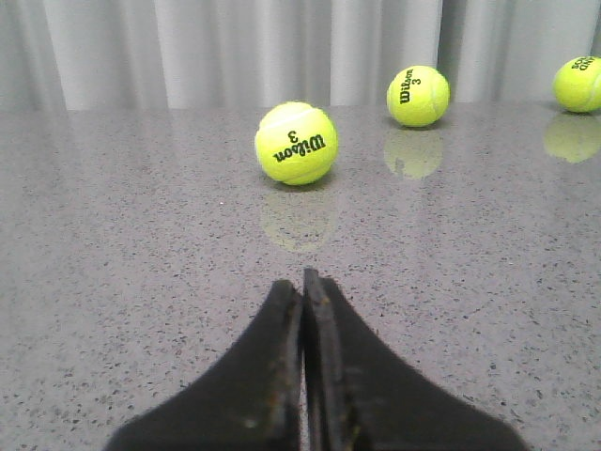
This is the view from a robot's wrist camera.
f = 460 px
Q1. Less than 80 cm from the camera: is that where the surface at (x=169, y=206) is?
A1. Yes

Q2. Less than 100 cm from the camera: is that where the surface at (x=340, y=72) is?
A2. Yes

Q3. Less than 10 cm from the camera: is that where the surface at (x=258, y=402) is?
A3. Yes

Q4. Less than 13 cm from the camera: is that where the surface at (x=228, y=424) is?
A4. Yes

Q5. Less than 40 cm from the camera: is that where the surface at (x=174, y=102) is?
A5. No

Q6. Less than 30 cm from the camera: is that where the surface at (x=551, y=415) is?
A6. Yes

